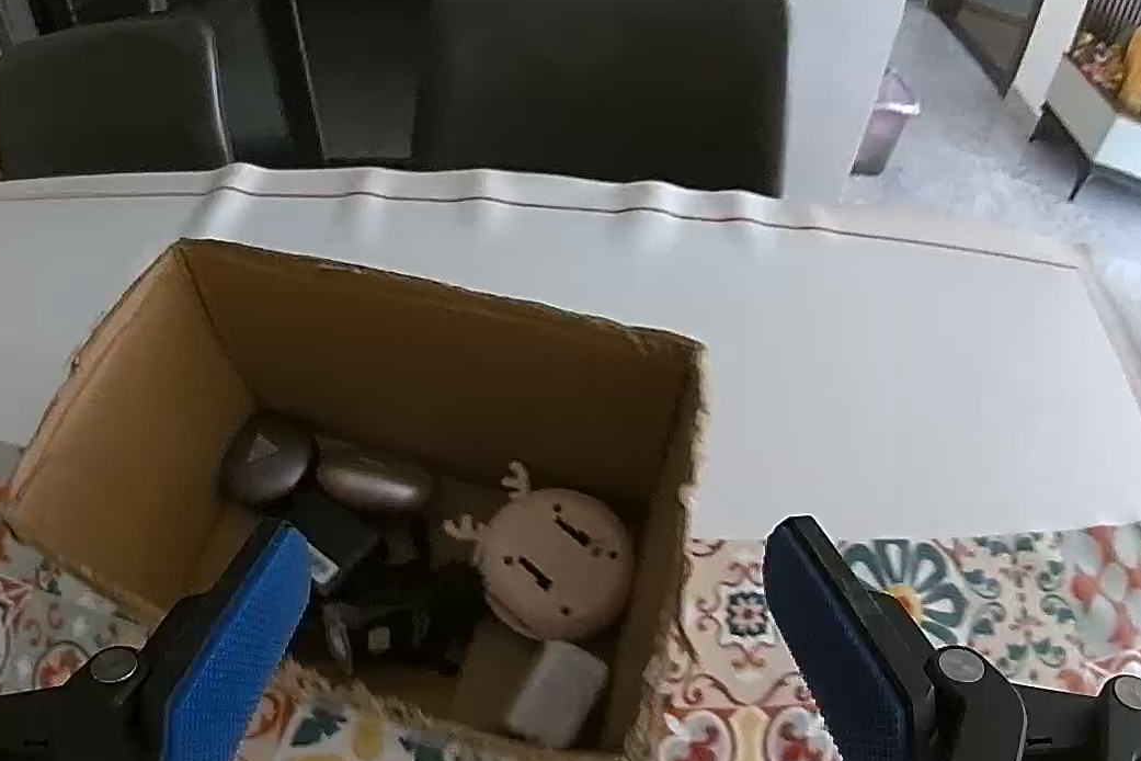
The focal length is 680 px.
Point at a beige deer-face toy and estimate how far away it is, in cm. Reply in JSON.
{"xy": [561, 561], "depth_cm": 29.2}
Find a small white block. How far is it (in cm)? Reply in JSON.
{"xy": [557, 686], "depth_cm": 24.9}
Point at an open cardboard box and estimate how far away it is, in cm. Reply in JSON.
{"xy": [415, 338], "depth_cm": 27.3}
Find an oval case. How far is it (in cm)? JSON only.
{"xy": [373, 483], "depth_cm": 32.2}
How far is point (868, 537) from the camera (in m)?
0.35
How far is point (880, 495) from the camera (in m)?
0.36
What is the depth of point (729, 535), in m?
0.35
